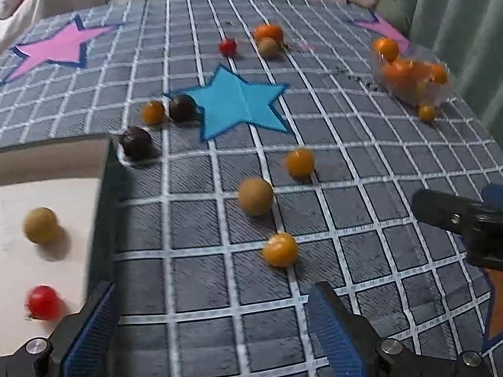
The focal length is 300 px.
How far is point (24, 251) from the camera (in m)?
0.19
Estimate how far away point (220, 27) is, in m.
0.40
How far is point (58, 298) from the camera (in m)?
0.16
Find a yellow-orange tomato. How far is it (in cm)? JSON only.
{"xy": [278, 248], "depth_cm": 17.9}
